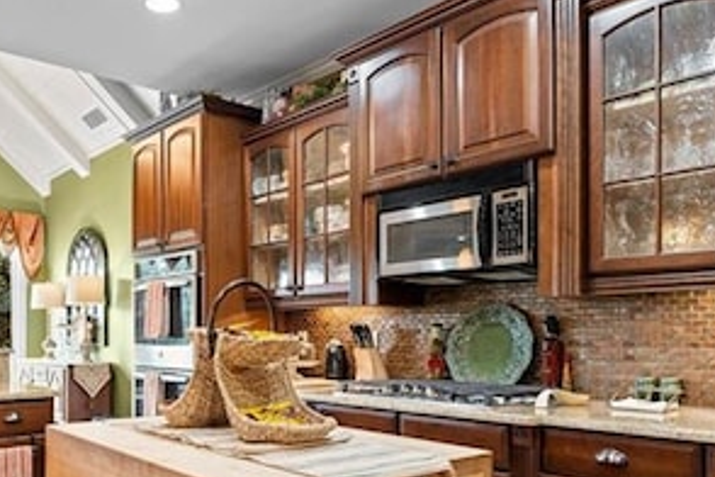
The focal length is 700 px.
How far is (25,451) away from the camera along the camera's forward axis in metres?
2.96

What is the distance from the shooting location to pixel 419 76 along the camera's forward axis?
3.30 m

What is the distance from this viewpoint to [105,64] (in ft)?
13.7

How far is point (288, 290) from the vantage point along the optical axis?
398cm

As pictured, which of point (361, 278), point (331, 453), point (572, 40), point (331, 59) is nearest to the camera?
point (331, 453)

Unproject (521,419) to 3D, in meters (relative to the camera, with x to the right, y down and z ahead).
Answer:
(0.54, 0.63, 2.43)

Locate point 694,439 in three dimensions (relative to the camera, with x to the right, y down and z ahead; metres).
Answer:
(0.94, 0.59, 2.11)

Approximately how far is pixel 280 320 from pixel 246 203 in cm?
76

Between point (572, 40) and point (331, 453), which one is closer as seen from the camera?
point (331, 453)

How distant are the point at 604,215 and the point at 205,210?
231 cm

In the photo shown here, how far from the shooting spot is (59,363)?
21.0 feet

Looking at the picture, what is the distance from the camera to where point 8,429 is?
294 cm

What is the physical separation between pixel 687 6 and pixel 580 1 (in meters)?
0.36

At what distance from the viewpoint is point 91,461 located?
157cm

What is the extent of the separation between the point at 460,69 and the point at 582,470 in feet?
5.52

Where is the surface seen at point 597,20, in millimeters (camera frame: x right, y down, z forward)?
(833, -761, 2842)

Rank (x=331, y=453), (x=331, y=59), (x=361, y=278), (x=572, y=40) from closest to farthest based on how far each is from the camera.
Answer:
(x=331, y=453)
(x=572, y=40)
(x=361, y=278)
(x=331, y=59)

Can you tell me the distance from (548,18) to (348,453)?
205cm

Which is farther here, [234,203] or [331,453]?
[234,203]

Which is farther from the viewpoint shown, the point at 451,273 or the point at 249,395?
the point at 451,273

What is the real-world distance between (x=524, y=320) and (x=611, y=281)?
1.87ft

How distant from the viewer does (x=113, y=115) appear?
245 inches

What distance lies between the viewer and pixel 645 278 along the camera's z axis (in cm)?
264
